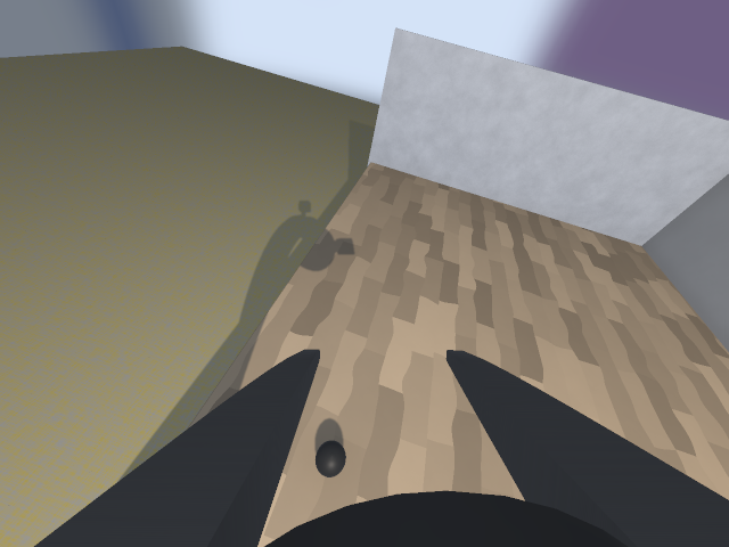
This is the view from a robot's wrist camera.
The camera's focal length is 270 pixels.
distance camera to the spot at pixel (342, 413):
407 millimetres
far object the spot at pixel (168, 228) vs the ball @ (330, 458):
the spot at pixel (168, 228)
the spot at pixel (50, 198)/the spot at pixel (153, 146) farther from lens:
the spot at pixel (153, 146)
the spot at pixel (384, 356) range from camera:
487 millimetres
point-to-point distance the spot at pixel (384, 356)–the ball @ (330, 458):
191 millimetres
the spot at pixel (442, 443) to the spot at pixel (456, 121) dist:
941 millimetres
the spot at pixel (456, 121) range from camera:
904 millimetres
